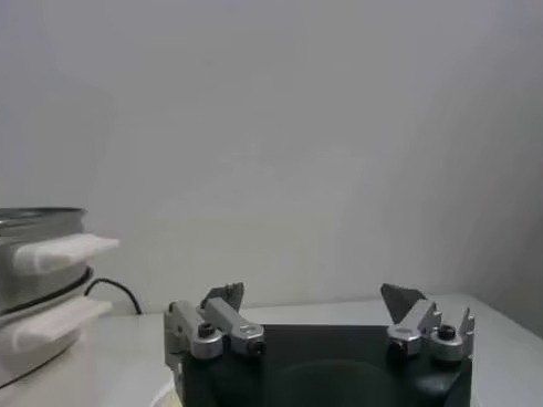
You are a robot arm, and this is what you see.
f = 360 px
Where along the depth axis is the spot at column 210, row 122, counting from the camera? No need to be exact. 67 centimeters
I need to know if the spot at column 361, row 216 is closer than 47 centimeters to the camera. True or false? False
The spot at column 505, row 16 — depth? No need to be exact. 63 centimeters
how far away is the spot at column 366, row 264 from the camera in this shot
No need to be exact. 68 centimeters
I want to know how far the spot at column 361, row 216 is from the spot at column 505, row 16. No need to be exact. 46 centimeters
